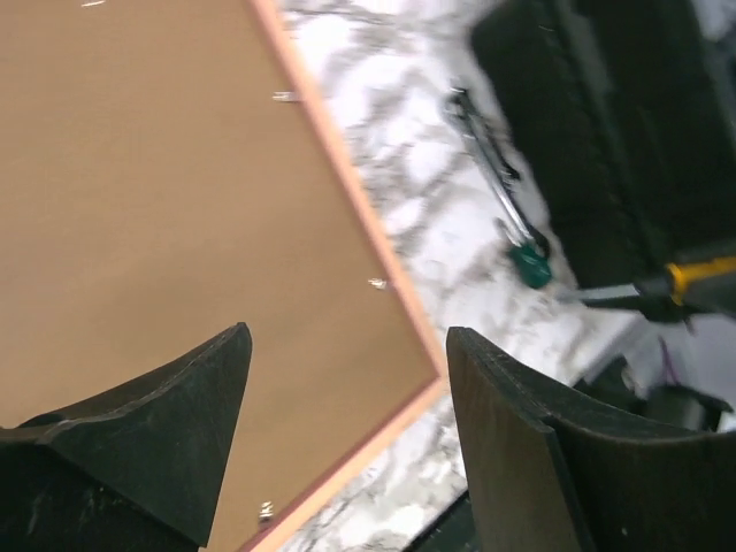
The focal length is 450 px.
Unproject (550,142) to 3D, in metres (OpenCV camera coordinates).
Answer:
(0.198, -0.154, 0.495)

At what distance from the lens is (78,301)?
290 millimetres

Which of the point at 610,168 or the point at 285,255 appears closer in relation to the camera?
the point at 285,255

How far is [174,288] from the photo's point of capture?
0.322m

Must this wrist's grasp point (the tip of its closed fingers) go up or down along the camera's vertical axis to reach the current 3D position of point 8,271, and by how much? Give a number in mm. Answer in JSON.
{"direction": "up", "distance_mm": 25}

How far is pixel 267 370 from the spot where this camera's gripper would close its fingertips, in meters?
0.227

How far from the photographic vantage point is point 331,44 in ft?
1.351

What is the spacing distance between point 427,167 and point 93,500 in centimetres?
44.1

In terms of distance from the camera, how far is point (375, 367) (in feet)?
1.346

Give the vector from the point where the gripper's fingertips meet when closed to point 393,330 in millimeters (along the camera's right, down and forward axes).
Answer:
(28, 27, 274)

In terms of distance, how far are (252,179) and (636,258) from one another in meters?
0.405

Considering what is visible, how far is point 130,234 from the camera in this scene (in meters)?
0.309

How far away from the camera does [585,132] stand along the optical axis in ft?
1.461

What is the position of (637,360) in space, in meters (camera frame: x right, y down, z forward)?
(0.400, 0.118, 0.669)

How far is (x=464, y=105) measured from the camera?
48.8 centimetres

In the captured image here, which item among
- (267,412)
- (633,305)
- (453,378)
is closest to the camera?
(453,378)

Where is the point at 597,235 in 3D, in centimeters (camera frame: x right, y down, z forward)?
(26.1, -5.3, 51.5)

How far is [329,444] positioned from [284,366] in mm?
80

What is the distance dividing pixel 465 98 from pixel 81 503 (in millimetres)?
508

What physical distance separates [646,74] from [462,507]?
457 millimetres

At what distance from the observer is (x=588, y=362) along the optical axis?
0.605m

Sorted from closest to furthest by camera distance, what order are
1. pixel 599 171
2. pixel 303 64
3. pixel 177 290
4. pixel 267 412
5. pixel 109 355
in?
1. pixel 109 355
2. pixel 177 290
3. pixel 267 412
4. pixel 303 64
5. pixel 599 171

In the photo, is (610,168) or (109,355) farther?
(610,168)

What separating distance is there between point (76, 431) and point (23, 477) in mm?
16

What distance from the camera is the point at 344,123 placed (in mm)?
416

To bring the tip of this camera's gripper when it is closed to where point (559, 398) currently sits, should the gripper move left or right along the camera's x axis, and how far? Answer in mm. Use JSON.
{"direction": "right", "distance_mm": 43}

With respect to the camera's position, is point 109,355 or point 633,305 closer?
point 109,355
